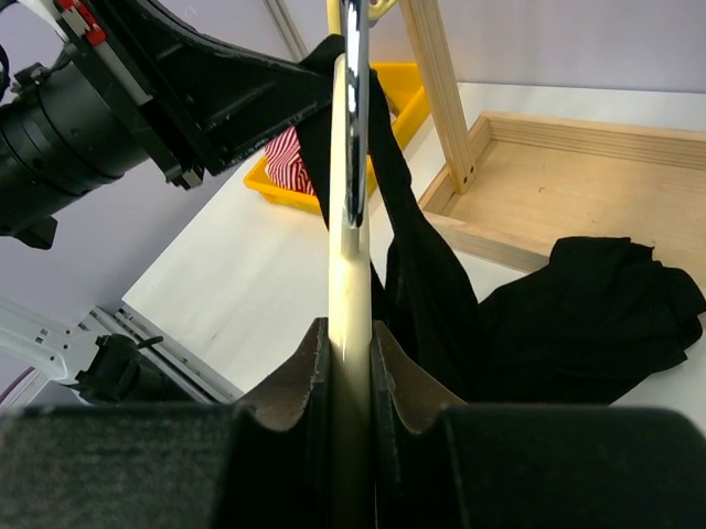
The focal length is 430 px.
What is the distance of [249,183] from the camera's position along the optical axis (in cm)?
80.6

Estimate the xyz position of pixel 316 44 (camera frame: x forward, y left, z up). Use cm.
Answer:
(99.6, 9.6, 52.2)

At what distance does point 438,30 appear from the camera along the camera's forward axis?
0.494 m

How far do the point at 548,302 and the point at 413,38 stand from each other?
1.099 feet

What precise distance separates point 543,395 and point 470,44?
0.627m

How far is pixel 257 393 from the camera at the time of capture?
0.082 meters

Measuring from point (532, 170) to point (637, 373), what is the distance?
339mm

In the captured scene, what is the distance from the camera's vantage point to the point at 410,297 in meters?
0.250

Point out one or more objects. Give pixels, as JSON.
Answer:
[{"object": "cream hanger", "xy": [351, 277]}]

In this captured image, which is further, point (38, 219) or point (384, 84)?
point (384, 84)

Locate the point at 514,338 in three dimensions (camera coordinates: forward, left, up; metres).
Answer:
(0.493, -0.180, -0.080)

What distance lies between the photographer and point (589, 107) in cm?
68.7

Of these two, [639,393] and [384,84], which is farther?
[384,84]

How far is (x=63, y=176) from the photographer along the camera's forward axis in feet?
0.728

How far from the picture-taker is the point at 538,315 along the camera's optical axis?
0.486m

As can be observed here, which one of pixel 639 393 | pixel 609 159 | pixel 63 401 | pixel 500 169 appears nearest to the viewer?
pixel 639 393

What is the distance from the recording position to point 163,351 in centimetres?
71.7

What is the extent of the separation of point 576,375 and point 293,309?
0.398 m
